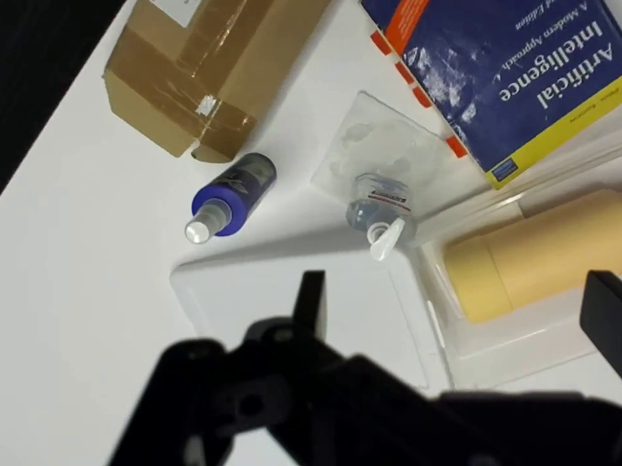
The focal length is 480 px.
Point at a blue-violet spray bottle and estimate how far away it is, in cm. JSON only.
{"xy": [233, 193], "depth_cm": 43.1}
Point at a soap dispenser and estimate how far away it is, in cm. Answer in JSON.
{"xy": [383, 206], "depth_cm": 45.6}
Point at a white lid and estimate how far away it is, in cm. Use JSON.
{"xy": [359, 312], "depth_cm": 51.2}
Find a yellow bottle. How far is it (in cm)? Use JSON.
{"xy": [553, 248], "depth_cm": 50.6}
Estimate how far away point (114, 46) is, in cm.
51.4
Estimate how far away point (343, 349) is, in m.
0.54
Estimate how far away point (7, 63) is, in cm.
125.4
